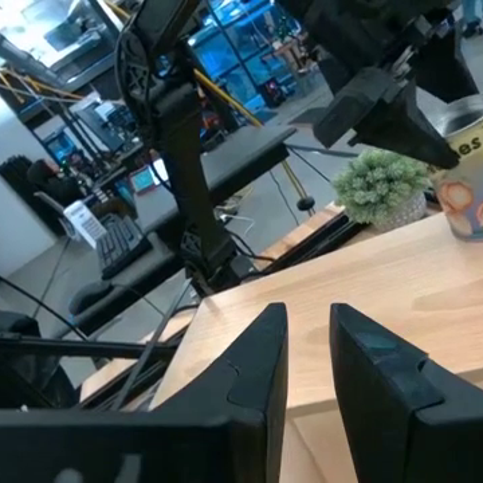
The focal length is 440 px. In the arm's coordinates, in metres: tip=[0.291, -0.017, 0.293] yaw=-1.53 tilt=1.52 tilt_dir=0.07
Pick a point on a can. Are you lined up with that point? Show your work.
Can: pixel (476, 169)
Spot straight below the gripper: below the image
Error right in the image ≈ 0.112 m
Error up in the image ≈ 0.224 m
Image right, in the arm's axes = (cos(yaw), sin(yaw)) = (cos(-1.53), sin(-1.53)) = (0.041, -0.999)
Image up, in the arm's axes = (-sin(yaw), cos(yaw)) = (0.999, 0.041)
Move = error right * image right + error up * image up = 0.112 * (0.041, -0.999) + 0.224 * (0.999, 0.041) = (0.228, -0.103) m
Target = tip + move = (0.291, -0.017) + (0.228, -0.103) = (0.519, -0.120) m
Distance to move = sqrt(0.228^2 + (-0.103)^2) = 0.250 m
Lined up (within 0.02 m)? 0.250 >= 0.02, so no
